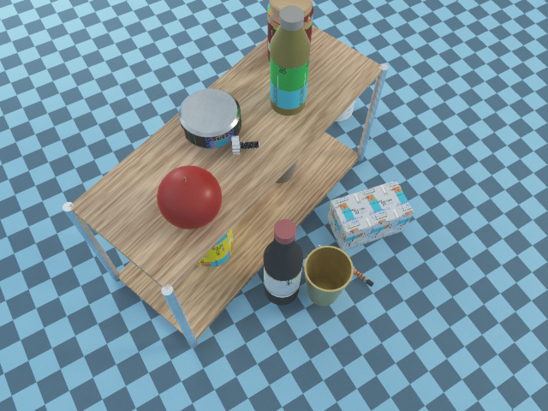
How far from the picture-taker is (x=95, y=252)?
31.78 inches

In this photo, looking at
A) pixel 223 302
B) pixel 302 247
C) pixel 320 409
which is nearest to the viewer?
pixel 320 409

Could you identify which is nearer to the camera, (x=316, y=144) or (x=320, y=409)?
(x=320, y=409)

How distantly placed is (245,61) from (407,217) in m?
0.381

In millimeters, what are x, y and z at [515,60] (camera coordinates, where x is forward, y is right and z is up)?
(1176, 545, 328)

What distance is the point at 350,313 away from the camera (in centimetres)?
89.0

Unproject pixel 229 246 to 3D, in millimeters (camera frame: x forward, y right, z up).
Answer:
(892, -74, -68)

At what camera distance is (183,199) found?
62.4cm

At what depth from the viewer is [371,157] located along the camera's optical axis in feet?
3.424

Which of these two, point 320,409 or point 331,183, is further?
point 331,183

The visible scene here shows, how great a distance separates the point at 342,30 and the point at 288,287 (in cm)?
67.4

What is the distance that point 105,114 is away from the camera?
1090 millimetres

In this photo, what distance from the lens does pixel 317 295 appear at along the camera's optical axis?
842 millimetres

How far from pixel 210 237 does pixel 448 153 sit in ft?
1.932

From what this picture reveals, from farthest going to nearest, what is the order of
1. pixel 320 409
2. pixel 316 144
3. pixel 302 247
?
pixel 316 144 > pixel 302 247 > pixel 320 409

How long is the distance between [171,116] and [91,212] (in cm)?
44.0

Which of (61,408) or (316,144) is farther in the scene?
(316,144)

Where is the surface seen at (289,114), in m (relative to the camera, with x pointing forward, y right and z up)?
(0.769, 0.023, 0.133)

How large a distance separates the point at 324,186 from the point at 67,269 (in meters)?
0.480

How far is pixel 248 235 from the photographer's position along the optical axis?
0.948 m

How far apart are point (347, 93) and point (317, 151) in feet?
0.830

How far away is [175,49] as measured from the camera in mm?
1179

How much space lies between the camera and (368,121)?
0.931 meters
